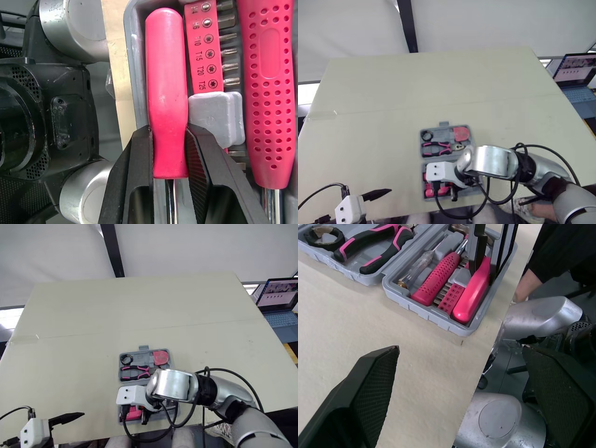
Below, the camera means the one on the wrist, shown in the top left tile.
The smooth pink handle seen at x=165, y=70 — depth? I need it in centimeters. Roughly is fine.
9 cm
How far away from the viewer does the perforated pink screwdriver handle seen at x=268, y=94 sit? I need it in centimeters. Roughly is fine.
9 cm
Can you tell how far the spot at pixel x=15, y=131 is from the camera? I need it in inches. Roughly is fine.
7 in
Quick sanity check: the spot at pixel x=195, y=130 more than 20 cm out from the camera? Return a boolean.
false
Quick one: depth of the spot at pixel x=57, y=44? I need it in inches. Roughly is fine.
10 in
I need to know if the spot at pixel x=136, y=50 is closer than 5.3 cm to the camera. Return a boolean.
false
